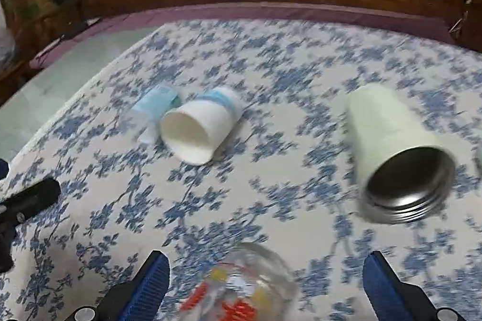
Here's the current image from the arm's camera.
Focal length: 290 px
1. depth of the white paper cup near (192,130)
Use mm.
Approximately 302 millimeters
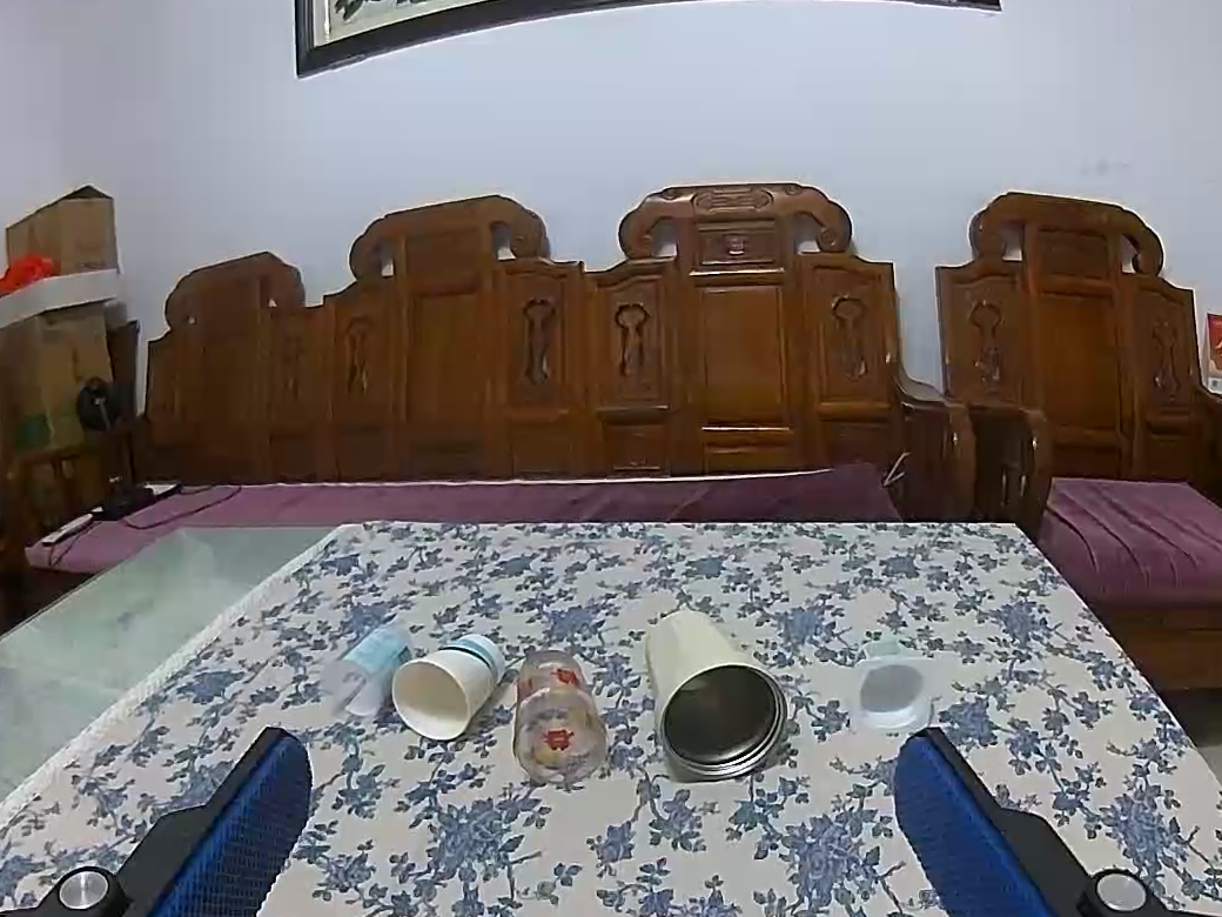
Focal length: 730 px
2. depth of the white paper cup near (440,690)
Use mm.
Approximately 545 millimeters
